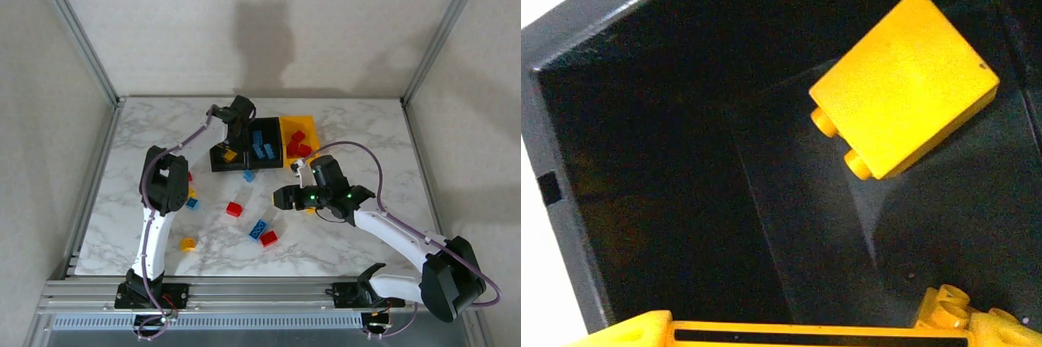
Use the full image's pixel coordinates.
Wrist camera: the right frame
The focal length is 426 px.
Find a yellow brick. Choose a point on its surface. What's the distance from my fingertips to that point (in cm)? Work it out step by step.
Where the fingertips would meet: pixel (821, 341), depth ≈ 9.5 cm
Yellow brick: pixel (904, 81), depth ≈ 10.7 cm
Forward = object depth - fingertip depth = 10.7 - 9.5 = 1.2 cm
Right of the fingertips ≈ 2.2 cm
Down from the fingertips ≈ -6.2 cm
Straight-line distance = √(forward² + right² + down²) = √(1.2² + 2.2² + (-6.2)²) = 6.7 cm
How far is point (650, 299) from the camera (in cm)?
10.9
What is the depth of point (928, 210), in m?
0.140
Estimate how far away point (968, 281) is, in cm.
13.8
